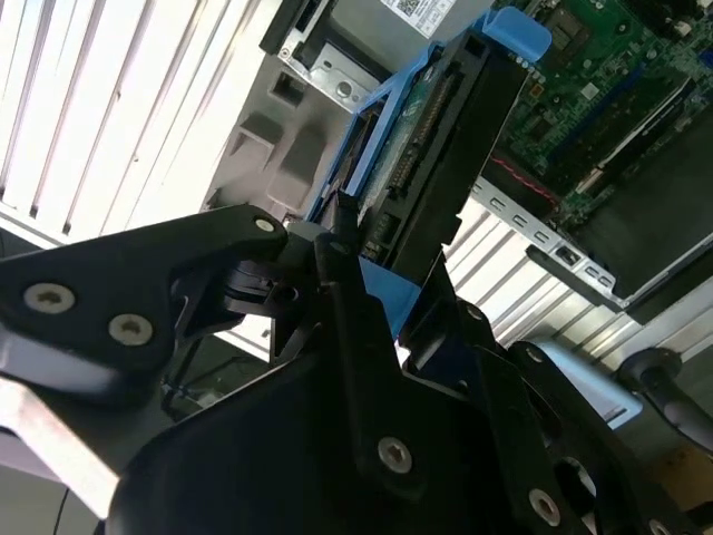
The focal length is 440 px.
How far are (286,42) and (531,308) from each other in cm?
44.9

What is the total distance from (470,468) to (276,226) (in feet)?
0.24

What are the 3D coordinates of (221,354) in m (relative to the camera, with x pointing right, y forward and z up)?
(-0.521, 1.716, -0.353)

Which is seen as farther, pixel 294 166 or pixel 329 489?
pixel 294 166

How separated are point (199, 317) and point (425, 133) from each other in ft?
0.28

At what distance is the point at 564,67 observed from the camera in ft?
1.32

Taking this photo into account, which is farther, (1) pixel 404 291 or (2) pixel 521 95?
(2) pixel 521 95

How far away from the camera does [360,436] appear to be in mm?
68

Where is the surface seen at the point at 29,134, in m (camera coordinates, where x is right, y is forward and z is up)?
(-0.356, 0.477, 0.142)

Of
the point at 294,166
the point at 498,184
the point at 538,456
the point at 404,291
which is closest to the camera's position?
the point at 538,456

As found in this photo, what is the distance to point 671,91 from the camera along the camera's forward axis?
34.6 centimetres

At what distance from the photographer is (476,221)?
1.667 feet

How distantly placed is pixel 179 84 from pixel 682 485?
2.43 meters

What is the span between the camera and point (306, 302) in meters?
0.12

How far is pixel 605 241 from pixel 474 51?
1.235 ft

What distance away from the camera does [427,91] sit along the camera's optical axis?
0.469 feet

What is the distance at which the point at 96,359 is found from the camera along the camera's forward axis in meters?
0.06

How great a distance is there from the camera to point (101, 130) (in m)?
0.47

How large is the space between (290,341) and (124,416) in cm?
4.4

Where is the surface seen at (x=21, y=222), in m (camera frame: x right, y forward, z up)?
(-0.408, 0.534, 0.051)

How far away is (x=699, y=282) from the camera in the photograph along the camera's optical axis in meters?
0.33

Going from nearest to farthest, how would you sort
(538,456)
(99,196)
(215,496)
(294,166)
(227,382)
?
(215,496)
(538,456)
(294,166)
(99,196)
(227,382)

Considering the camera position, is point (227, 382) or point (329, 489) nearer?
point (329, 489)
